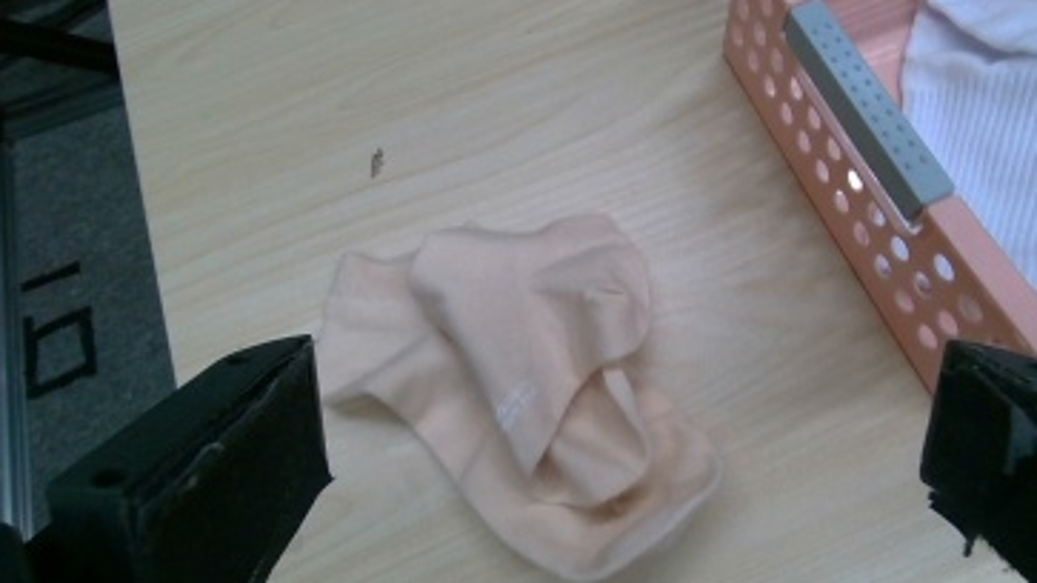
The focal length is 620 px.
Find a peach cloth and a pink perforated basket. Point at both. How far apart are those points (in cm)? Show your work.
Peach cloth: pixel (484, 332), depth ≈ 25.7 cm
Pink perforated basket: pixel (924, 292), depth ≈ 21.5 cm
Offset in the image plane ≈ 15.9 cm
Depth offset = 25.7 - 21.5 = 4.2 cm
Straight-line distance = sqrt(offset in the image plane^2 + depth offset^2) = sqrt(15.9^2 + 4.2^2) = 16.4 cm
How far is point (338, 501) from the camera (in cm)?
24.3
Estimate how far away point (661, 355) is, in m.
0.252
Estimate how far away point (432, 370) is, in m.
0.256
